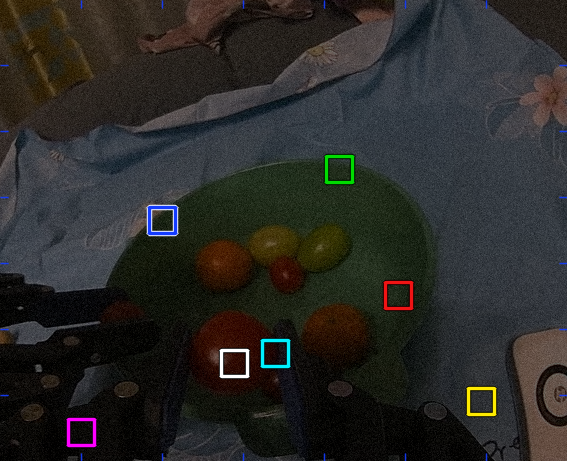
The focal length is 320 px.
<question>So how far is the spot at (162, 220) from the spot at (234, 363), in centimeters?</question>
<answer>17.5 cm</answer>
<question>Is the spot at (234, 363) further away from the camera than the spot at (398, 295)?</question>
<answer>nope</answer>
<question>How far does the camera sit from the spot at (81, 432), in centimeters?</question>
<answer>5.5 cm</answer>
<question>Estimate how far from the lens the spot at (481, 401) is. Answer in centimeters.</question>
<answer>15.1 cm</answer>
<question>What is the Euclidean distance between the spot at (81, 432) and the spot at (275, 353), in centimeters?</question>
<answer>6.9 cm</answer>
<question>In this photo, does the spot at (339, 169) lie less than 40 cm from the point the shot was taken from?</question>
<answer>yep</answer>
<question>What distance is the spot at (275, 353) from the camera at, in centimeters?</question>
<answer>10.6 cm</answer>
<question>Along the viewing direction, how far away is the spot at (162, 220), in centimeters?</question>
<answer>24.4 cm</answer>
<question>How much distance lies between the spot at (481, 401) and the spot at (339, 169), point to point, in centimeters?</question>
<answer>19.1 cm</answer>
